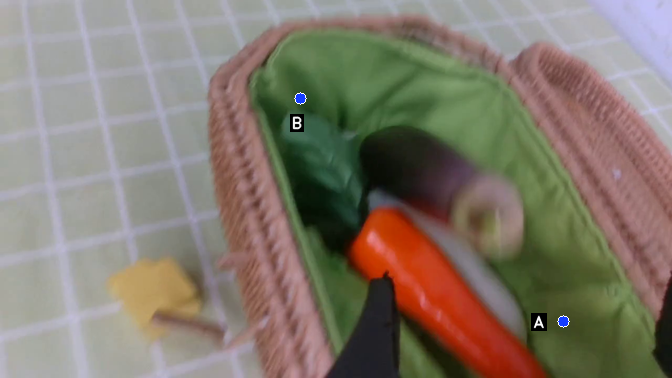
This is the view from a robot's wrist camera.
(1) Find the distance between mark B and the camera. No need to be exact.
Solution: Approx. 262 mm.
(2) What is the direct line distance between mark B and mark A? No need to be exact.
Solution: Approx. 181 mm.
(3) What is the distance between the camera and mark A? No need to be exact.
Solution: Approx. 245 mm.
